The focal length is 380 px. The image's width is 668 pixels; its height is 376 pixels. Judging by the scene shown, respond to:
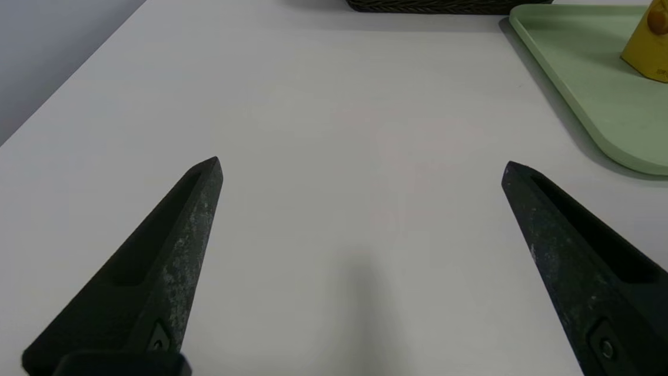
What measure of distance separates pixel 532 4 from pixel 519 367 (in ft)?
1.32

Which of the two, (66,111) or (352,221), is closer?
(352,221)

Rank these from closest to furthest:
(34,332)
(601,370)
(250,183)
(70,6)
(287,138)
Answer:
(601,370), (34,332), (250,183), (287,138), (70,6)

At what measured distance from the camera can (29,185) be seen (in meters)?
0.24

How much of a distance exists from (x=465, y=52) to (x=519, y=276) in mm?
248

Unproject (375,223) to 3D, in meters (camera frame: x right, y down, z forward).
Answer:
(0.024, 0.021, 0.221)

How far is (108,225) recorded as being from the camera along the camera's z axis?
0.716ft

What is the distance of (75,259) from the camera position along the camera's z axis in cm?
20.2

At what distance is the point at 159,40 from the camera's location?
38.3 centimetres

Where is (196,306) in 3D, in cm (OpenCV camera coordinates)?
(-6.7, 5.8, 18.5)

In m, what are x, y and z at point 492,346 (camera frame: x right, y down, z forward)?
(0.072, 0.072, 0.172)

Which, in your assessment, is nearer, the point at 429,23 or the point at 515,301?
the point at 515,301

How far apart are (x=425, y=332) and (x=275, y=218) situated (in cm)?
10.2

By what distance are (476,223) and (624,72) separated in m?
0.25

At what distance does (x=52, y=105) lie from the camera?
0.30 meters

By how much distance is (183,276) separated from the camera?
0.296ft

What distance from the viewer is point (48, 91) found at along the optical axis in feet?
1.15

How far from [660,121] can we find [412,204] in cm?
21.8

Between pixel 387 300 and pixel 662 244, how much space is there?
161mm

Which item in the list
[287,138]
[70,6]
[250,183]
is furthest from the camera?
[70,6]

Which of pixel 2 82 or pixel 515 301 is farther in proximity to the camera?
pixel 2 82

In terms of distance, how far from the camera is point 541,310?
18.4 cm

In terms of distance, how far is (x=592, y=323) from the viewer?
0.08 meters
